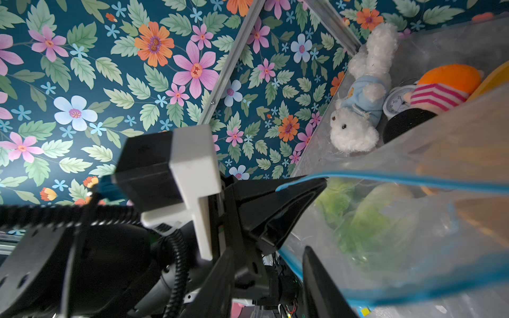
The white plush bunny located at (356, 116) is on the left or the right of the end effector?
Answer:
right
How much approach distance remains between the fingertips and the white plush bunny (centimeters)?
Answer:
37.5
